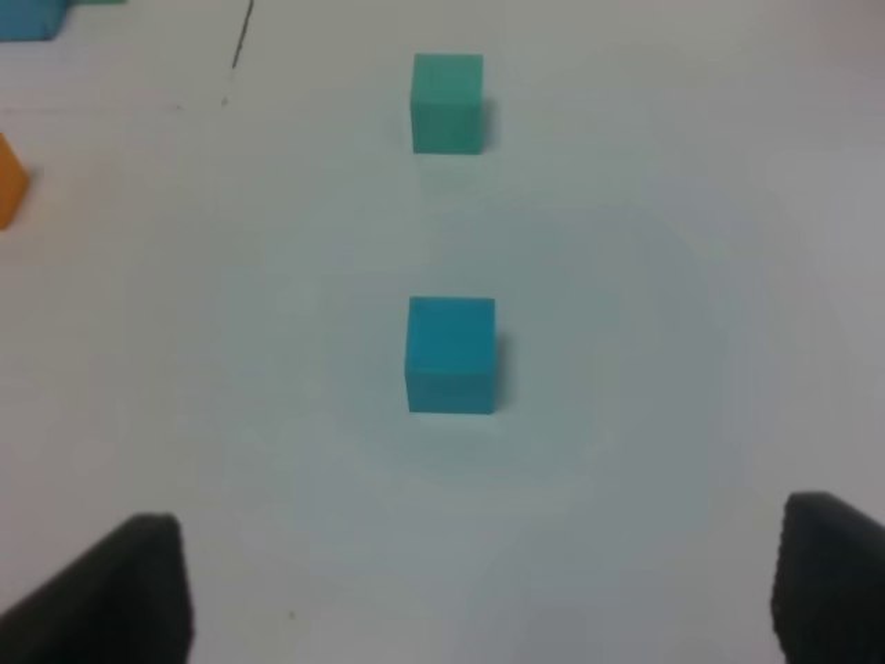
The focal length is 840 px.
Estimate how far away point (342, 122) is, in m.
0.52
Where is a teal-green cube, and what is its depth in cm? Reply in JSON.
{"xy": [448, 104], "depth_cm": 47.6}
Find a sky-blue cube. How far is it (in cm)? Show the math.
Pixel: (451, 353)
Endpoints: (450, 412), (452, 297)
Size in pixels = sqrt((452 - 450)^2 + (412 - 297)^2) = 115 px
Real size ≈ 5.4 cm
Distance from the camera = focal length * real size / size in pixels = 840 * 5.4 / 115 = 39.4 cm
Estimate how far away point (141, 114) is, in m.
0.53
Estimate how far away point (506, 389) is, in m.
0.41
